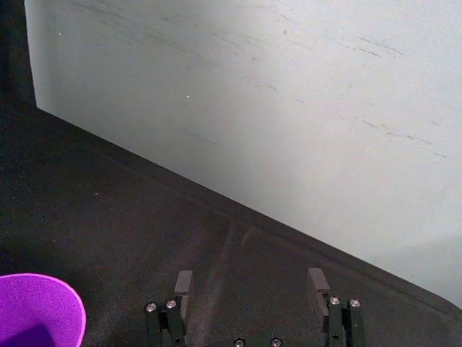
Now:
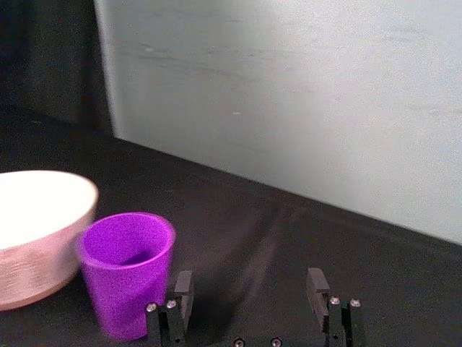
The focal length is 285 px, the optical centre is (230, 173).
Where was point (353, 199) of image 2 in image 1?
[297, 206]
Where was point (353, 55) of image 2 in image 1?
[322, 57]
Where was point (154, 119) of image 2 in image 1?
[88, 86]
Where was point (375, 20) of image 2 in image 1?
[350, 25]
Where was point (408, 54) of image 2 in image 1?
[376, 69]
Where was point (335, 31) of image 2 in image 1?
[308, 27]
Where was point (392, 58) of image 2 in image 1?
[360, 69]
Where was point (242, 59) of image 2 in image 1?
[203, 36]
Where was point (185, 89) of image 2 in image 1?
[131, 57]
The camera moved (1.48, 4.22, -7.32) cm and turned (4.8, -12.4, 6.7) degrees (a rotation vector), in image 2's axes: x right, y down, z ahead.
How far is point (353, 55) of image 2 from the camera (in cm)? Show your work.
Match in image 1: (322, 57)
Lens distortion: small
With the camera's turn undone = (322, 57) rotated by (-4.8, 12.4, -6.7) degrees = (377, 61)
Disparity in x = 377 − 353 = 24 px
Pixels from centre = 377 − 230 = 147 px
Depth = (focal length × move right − pixels from centre × move ahead) ÷ disparity = (285 × 1.48 − 147 × (-7.32)) ÷ 24 = (421.8 − (-1076.04)) ÷ 24 = 1497.84 ÷ 24 = 62.4 cm
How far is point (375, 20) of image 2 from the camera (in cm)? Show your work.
Match in image 1: (350, 25)
Lens distortion: small
With the camera's turn undone = (350, 25) rotated by (-4.8, 12.4, -6.7) degrees = (404, 22)
Disparity in x = 404 − 375 = 29 px
Pixels from centre = 404 − 230 = 174 px
Depth = (focal length × move right − pixels from centre × move ahead) ÷ disparity = (285 × 1.48 − 174 × (-7.32)) ÷ 29 = (421.8 − (-1273.68)) ÷ 29 = 1695.48 ÷ 29 = 58.5 cm
